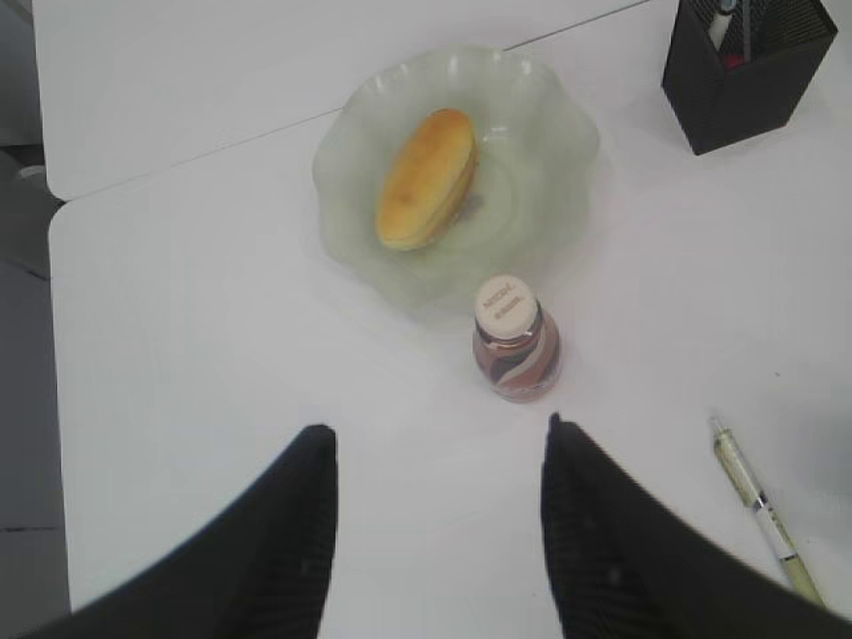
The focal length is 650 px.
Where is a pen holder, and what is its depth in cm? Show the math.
Position in the image: (726, 99)
Edges: (663, 77), (811, 77)
Span in the image = 811 - 663 = 148 px
Real span ≈ 10.5 cm
Depth = focal length * real span / span in the image = 650 * 10.5 / 148 = 46.1 cm
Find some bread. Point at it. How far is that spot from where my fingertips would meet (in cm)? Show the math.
Where the fingertips would meet: at (439, 470), depth ≈ 12.0 cm
Bread: at (427, 183), depth ≈ 48.2 cm
Ahead = object depth - fingertip depth = 48.2 - 12.0 = 36.2 cm
Right of the fingertips ≈ -0.1 cm
Down from the fingertips ≈ -11.6 cm
Total distance = sqrt(ahead^2 + right^2 + down^2) = sqrt(36.2^2 + (-0.1)^2 + (-11.6)^2) = 38.0 cm
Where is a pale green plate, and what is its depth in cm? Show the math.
Position in the image: (537, 140)
Edges: (372, 284), (542, 65)
Span in the image = sqrt((542 - 372)^2 + (284 - 65)^2) = 277 px
Real span ≈ 21.3 cm
Depth = focal length * real span / span in the image = 650 * 21.3 / 277 = 50.0 cm
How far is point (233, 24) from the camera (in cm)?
64.8
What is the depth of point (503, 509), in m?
0.466
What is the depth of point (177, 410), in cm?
53.9
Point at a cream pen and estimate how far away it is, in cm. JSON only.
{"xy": [726, 449], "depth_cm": 44.0}
